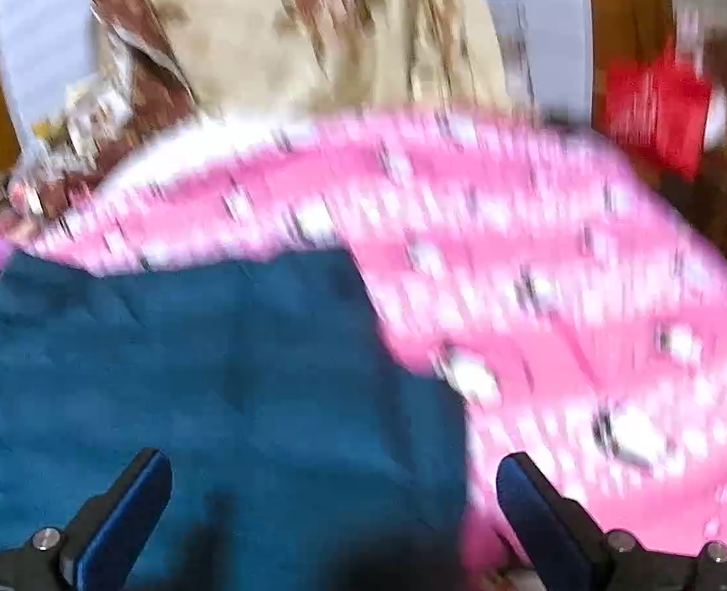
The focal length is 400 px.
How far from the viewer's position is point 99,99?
707 mm

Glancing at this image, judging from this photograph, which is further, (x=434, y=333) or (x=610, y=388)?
(x=434, y=333)

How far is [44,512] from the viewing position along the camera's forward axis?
103 mm

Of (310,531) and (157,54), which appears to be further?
(157,54)

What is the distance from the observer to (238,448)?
0.143m

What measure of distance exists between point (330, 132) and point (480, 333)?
0.948 feet

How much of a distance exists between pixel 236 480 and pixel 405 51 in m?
0.871

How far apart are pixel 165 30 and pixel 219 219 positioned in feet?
2.109

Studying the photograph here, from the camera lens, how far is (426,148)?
1.284ft

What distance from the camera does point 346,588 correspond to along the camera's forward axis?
96 mm

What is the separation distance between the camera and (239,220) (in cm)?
38.1

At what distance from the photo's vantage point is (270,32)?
72.6cm

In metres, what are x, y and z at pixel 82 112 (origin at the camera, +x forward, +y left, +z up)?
(0.693, 0.635, 0.454)

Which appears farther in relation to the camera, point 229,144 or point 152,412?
point 229,144

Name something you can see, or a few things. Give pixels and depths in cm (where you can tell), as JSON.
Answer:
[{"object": "cream floral quilt", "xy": [297, 4], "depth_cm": 68.7}, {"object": "teal quilted jacket", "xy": [192, 364], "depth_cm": 18.5}, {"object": "red bag", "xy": [656, 109]}, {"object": "brown-patterned cloth", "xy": [133, 50], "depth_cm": 66.7}, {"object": "pink penguin-print blanket", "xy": [578, 299], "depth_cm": 23.9}]

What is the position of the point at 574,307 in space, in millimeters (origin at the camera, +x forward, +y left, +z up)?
(232, -136, -4)

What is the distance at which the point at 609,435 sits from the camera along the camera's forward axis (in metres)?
0.150

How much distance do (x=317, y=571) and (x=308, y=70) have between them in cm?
88.2
